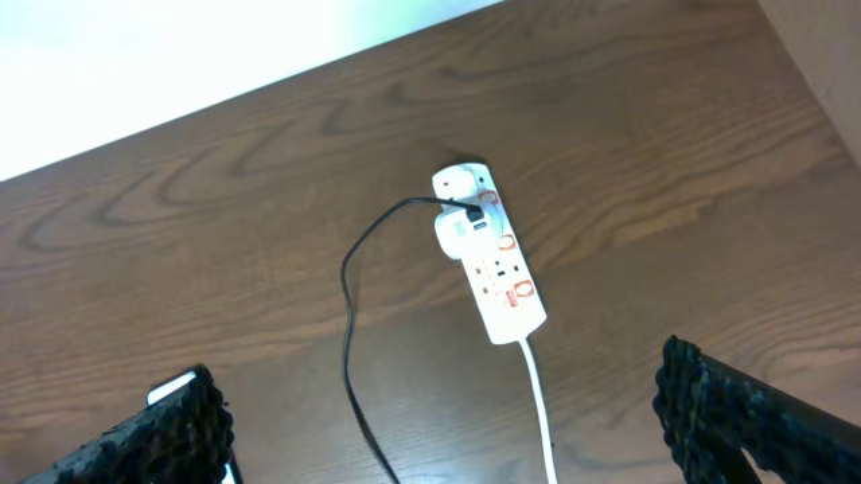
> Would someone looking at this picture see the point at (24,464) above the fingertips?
no
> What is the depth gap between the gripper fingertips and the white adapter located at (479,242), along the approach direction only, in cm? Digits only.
34.0
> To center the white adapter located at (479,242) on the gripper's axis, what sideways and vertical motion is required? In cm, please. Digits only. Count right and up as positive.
[5.2, -11.9]
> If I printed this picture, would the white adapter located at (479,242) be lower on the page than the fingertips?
no
